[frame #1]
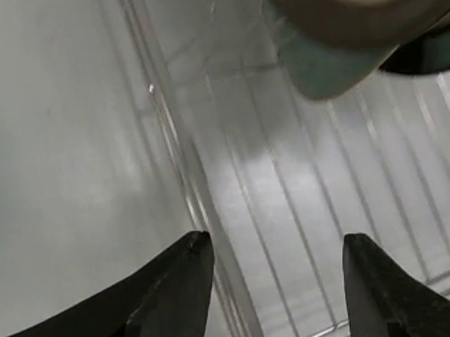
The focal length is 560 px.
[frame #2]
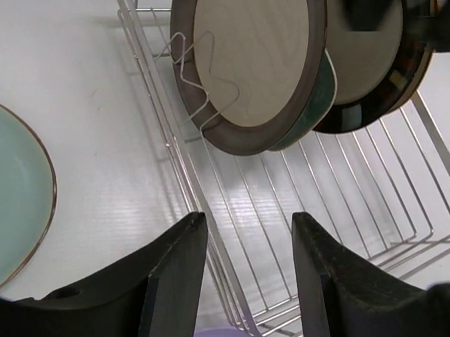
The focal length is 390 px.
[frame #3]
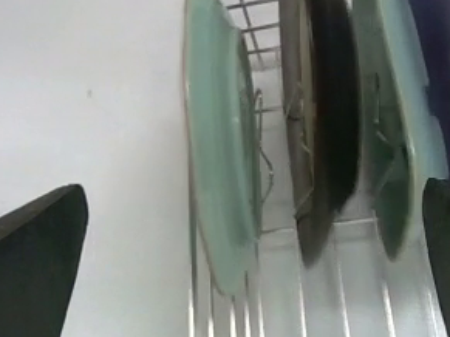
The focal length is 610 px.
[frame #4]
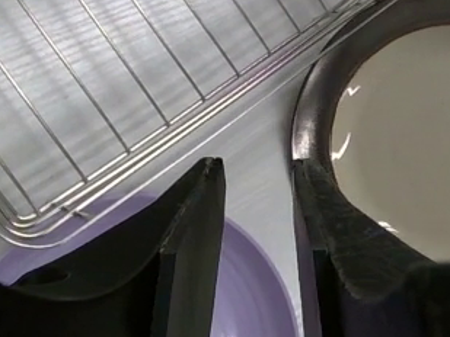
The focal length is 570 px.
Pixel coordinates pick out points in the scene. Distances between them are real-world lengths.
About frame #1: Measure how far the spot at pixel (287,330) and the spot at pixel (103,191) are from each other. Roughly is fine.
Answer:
16 cm
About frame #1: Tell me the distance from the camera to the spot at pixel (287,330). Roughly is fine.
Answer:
38 cm
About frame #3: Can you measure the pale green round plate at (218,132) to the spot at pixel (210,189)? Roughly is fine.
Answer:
3 cm
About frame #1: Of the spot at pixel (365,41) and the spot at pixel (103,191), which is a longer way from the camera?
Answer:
The spot at pixel (103,191)
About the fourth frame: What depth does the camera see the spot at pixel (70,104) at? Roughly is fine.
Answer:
35 cm
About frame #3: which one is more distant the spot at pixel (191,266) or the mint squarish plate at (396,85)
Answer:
The spot at pixel (191,266)
